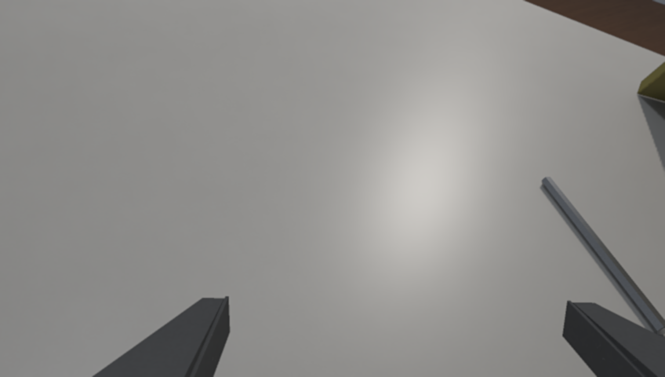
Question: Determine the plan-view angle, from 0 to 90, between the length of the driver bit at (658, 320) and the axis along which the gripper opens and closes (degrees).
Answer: 81

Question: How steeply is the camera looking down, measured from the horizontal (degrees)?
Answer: 38

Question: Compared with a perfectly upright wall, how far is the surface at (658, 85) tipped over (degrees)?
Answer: 48

